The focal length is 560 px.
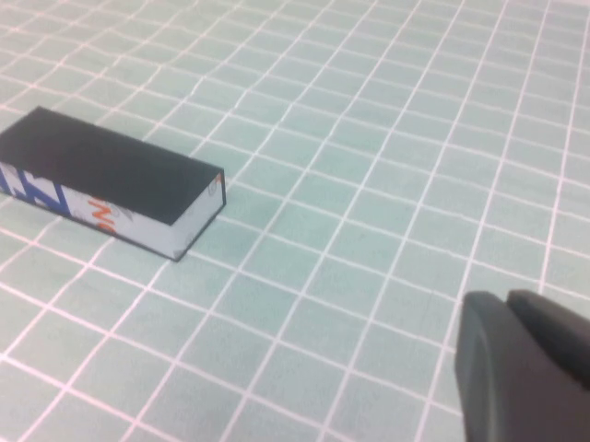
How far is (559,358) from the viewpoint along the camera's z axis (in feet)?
0.265

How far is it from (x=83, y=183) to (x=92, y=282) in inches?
2.84

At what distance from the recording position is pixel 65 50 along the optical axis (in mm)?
626

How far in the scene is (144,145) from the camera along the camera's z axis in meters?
0.437

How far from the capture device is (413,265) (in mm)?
412

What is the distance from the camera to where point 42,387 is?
1.111ft

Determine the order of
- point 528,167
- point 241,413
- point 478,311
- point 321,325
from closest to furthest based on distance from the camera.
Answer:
point 478,311 → point 241,413 → point 321,325 → point 528,167

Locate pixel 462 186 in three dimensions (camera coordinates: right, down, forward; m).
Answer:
(0.143, -0.040, 0.476)

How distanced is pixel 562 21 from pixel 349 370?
572 millimetres

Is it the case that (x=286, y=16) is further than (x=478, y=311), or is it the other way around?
(x=286, y=16)

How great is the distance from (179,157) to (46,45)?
31.6 centimetres

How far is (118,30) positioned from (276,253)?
0.398 meters

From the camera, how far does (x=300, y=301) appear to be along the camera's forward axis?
1.269 feet

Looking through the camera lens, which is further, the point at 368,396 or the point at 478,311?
the point at 368,396

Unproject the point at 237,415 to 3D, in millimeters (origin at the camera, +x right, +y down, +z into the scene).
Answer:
(-33, 107, 328)

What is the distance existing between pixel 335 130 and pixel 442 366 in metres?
0.260

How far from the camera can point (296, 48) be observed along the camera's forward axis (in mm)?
639

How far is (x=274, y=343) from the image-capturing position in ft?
1.190

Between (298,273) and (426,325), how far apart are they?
0.096 metres

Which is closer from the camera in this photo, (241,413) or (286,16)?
(241,413)

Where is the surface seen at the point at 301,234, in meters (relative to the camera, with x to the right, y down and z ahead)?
(0.007, 0.001, 0.432)

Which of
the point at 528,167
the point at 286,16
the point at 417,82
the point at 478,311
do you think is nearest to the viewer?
the point at 478,311

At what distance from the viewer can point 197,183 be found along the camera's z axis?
1.344 ft
